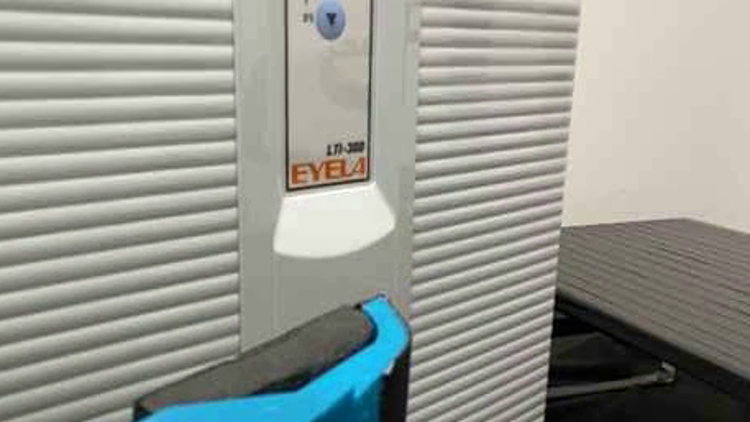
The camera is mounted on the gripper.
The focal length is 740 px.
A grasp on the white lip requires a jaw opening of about 0.9 in.
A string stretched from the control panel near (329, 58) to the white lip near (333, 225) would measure 2.2 in.
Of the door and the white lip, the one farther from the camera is the white lip.
